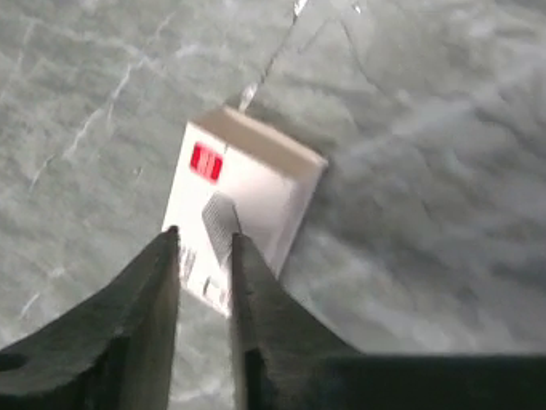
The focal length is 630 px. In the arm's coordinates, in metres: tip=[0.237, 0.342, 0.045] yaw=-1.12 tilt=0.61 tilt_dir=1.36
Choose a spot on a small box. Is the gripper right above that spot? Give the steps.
Small box: pixel (247, 180)
Spot straight below the gripper: (221, 227)
Gap right in the picture ≈ 0.006 m
Gap up in the picture ≈ 0.014 m
Picture right, in the arm's axes = (cos(yaw), sin(yaw)) = (cos(-1.12), sin(-1.12)) = (0.436, -0.900)
Picture up, in the arm's axes = (-sin(yaw), cos(yaw)) = (0.900, 0.436)
Move = gap right × picture right + gap up × picture up = 0.006 × (0.436, -0.900) + 0.014 × (0.900, 0.436) = (0.015, 0.001) m
Goal = tip + move = (0.237, 0.342) + (0.015, 0.001) = (0.252, 0.343) m
Distance to move = √(0.015² + 0.001²) = 0.015 m
Lined up (within 0.02 m)? 0.015 < 0.02, so yes
